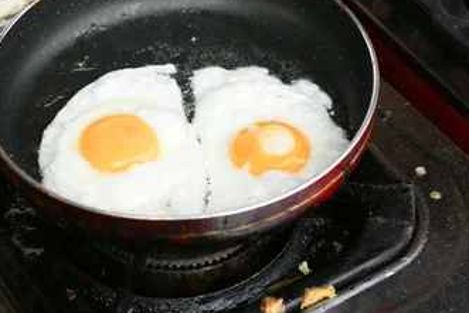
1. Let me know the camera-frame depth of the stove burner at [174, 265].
about 71.5 cm
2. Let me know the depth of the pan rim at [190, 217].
about 63.6 cm
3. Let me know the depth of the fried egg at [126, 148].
about 73.3 cm
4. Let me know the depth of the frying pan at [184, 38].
about 83.2 cm
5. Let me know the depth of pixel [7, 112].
about 76.7 cm
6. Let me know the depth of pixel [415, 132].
about 79.0 cm
